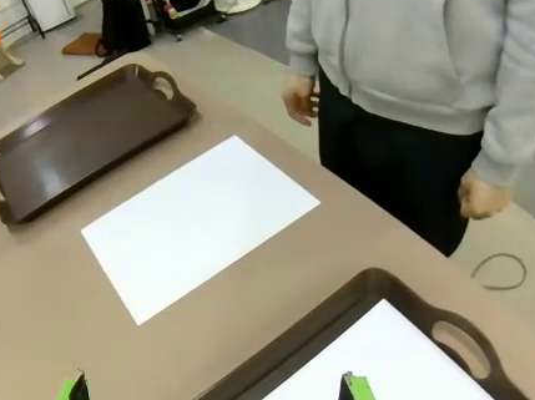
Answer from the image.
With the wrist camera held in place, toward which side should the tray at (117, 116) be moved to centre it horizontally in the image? Right.
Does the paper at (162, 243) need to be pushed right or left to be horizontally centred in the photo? Right.
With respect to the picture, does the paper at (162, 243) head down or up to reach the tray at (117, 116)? Up.
